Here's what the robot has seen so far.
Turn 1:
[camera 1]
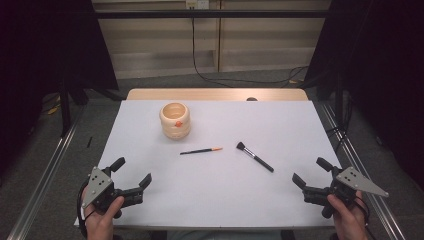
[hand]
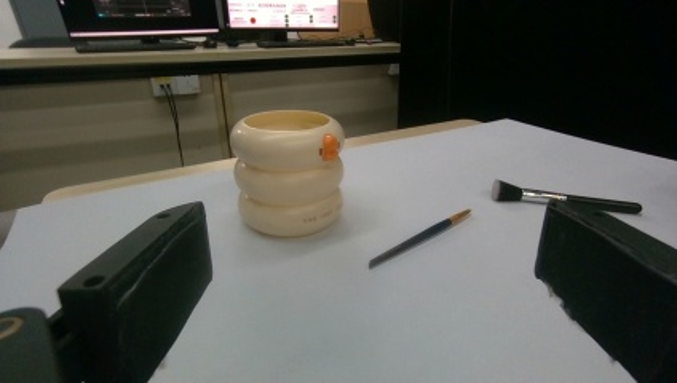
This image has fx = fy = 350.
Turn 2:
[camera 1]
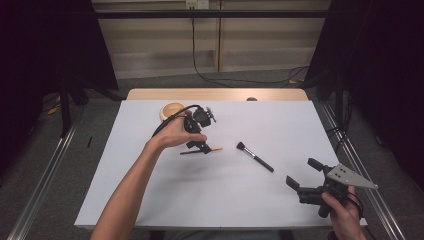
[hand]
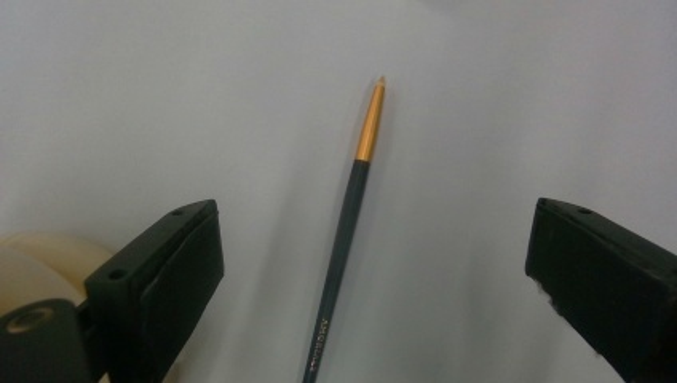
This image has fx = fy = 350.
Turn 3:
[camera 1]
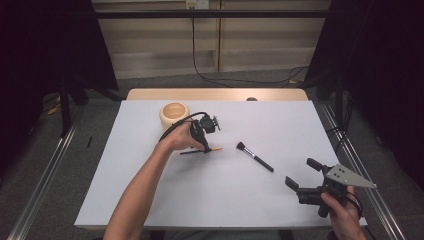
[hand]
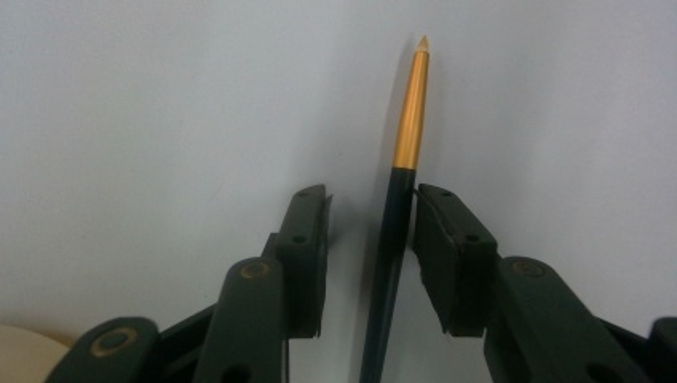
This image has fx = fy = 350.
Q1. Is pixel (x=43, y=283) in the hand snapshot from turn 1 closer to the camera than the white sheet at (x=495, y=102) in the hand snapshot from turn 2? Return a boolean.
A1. false

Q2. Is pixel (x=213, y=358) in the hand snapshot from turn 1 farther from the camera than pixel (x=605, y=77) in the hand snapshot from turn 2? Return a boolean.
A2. true

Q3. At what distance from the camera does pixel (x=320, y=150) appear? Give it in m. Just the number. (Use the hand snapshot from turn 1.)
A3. 0.288

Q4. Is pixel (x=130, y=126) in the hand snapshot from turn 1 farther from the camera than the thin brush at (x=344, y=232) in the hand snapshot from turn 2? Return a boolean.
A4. true

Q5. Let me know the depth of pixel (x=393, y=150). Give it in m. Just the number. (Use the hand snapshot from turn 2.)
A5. 0.161

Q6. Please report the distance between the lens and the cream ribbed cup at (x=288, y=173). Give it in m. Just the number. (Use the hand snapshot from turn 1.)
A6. 0.292

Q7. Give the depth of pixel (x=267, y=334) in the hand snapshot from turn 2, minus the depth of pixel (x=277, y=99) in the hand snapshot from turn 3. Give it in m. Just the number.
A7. 0.048

